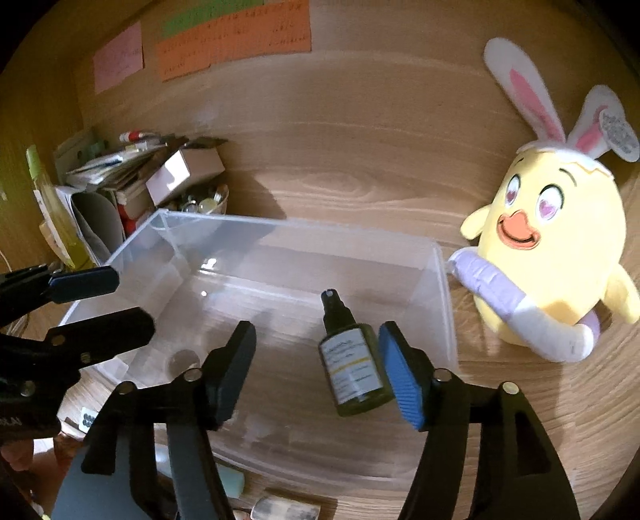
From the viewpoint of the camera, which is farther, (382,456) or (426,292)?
(426,292)

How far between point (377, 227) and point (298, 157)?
12.7 centimetres

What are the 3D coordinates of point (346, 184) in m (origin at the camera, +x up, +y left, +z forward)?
(0.092, -0.035, 0.269)

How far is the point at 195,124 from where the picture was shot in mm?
252

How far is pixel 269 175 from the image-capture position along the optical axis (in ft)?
0.930

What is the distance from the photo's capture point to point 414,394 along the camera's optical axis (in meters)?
0.070

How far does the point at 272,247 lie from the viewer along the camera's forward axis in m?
0.206

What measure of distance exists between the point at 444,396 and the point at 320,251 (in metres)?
0.150

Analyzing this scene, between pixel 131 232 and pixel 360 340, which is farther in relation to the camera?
pixel 131 232

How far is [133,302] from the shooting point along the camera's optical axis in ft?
0.606

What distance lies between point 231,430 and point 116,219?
0.275 m

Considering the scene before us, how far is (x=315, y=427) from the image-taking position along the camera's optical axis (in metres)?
0.144

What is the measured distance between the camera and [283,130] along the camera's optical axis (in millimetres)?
242

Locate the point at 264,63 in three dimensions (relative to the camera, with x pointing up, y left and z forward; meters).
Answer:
(0.211, 0.053, 0.190)

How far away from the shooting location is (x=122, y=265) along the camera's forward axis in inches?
6.70

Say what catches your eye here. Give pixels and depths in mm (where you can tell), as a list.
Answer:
- clear plastic bin (445, 304)
- dark green spray bottle (353, 362): 137 mm

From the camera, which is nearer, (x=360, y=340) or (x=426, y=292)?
(x=360, y=340)
